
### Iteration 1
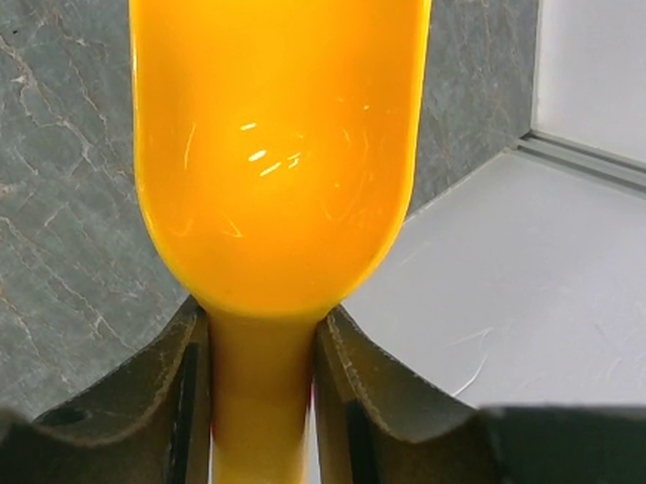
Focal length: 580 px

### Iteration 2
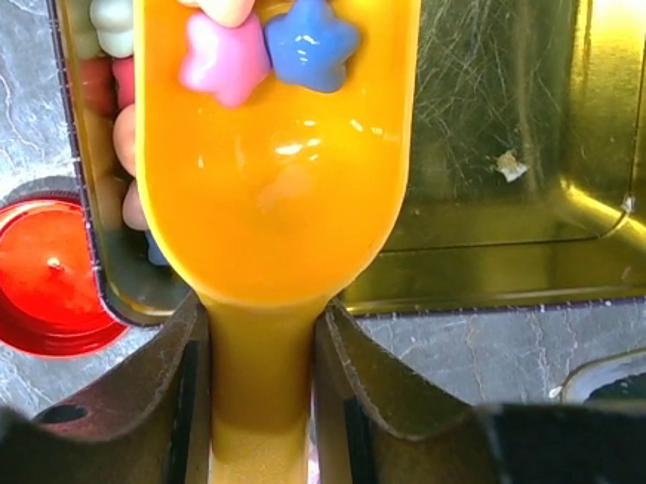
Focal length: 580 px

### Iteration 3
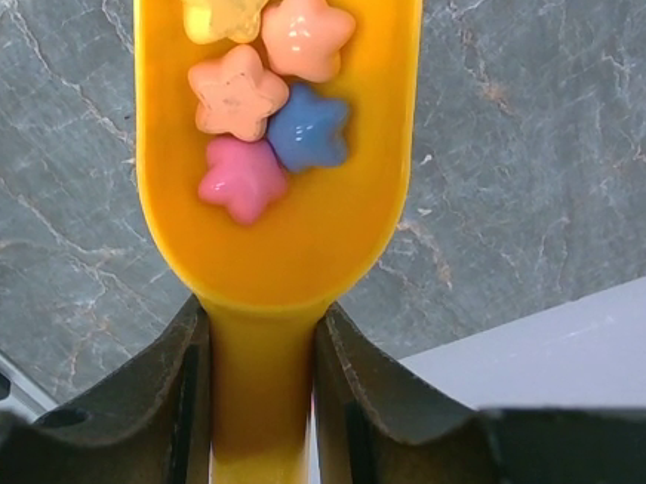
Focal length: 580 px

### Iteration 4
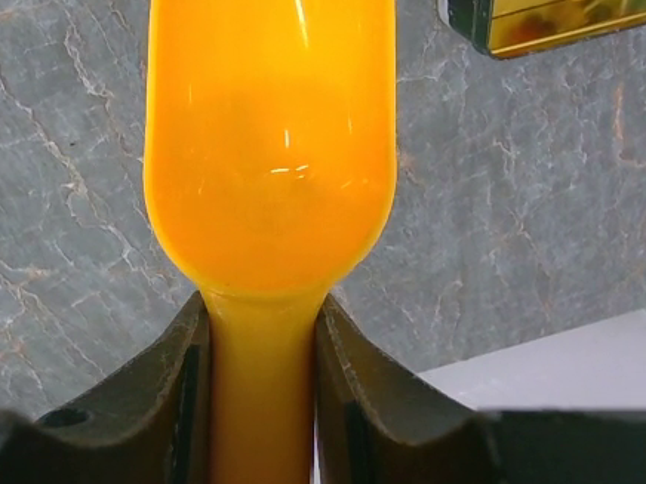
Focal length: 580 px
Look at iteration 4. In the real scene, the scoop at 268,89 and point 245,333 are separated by 2.0 inches, point to point.
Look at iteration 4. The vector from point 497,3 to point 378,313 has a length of 10.5 inches.
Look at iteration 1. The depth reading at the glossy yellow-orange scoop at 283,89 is 4.1 inches.
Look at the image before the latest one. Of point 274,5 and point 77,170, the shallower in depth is point 274,5.
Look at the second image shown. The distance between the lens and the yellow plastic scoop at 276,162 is 5.3 inches.
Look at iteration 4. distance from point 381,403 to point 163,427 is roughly 1.2 inches
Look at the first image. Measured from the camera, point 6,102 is 13.5 inches away.
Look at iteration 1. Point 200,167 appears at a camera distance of 4.3 inches.
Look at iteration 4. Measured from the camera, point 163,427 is 2.7 inches away.
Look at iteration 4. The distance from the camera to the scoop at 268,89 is 4.6 inches.
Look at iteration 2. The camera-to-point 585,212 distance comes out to 9.2 inches.
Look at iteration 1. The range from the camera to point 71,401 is 3.1 inches.
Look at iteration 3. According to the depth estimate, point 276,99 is 4.8 inches from the camera.
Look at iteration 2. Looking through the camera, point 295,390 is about 5.0 inches away.
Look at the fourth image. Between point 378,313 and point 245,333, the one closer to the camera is point 245,333.
